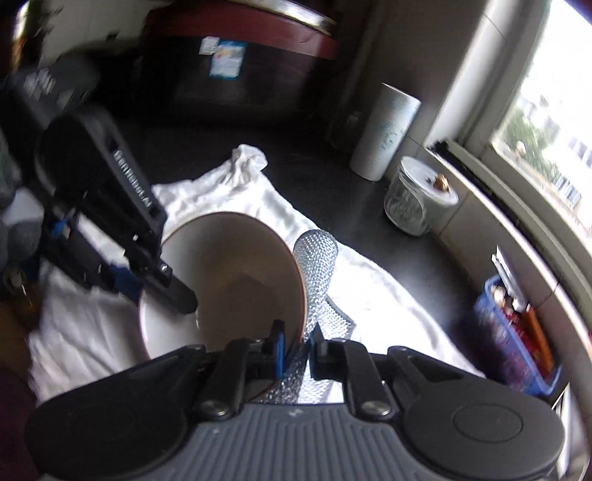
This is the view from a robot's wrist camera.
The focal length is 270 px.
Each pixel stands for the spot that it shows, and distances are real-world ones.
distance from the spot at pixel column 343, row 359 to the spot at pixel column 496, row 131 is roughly 526 mm
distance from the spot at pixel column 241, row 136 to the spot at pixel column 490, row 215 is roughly 430 mm
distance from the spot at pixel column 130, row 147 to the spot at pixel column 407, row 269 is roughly 433 mm
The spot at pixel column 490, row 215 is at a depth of 332 mm.
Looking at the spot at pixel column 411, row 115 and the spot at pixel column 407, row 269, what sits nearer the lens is the spot at pixel column 407, row 269.
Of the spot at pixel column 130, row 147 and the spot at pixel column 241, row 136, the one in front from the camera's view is the spot at pixel column 130, row 147.
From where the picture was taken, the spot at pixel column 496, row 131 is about 366 mm away.
